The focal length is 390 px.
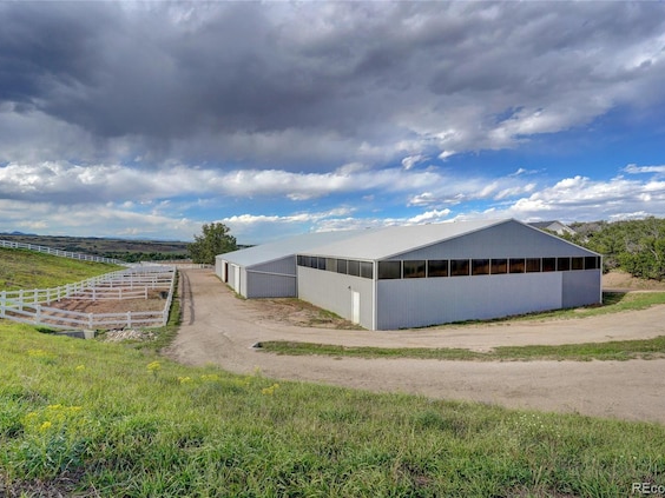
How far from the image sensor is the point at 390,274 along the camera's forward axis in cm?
1846

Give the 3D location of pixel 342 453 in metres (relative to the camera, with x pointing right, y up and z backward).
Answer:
(0.08, -1.76, -3.35)

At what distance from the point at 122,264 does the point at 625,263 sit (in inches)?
2672

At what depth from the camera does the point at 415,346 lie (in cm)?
1449

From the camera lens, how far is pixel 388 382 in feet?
32.7

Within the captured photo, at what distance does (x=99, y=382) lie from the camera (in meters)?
5.66

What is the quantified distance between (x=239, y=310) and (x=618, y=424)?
66.2ft

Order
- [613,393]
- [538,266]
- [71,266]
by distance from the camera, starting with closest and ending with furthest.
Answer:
[613,393] → [538,266] → [71,266]

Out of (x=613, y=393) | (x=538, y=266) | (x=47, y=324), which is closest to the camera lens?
(x=613, y=393)

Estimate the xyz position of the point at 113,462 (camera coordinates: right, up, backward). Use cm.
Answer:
(-169, -165, -301)

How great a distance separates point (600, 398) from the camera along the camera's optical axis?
28.7ft

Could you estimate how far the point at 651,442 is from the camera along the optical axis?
485 cm

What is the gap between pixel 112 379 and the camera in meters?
5.96

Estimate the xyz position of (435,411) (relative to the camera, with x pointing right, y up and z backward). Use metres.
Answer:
(1.44, -2.27, -5.45)

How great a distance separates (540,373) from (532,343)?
448 centimetres

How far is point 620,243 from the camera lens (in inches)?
1615

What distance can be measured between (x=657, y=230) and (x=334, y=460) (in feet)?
163

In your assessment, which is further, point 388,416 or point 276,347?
point 276,347

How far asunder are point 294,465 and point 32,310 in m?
23.4

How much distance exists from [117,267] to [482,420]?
210ft

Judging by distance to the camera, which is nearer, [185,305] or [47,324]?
[47,324]

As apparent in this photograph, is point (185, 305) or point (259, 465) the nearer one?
point (259, 465)

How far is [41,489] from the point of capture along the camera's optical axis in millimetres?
2666
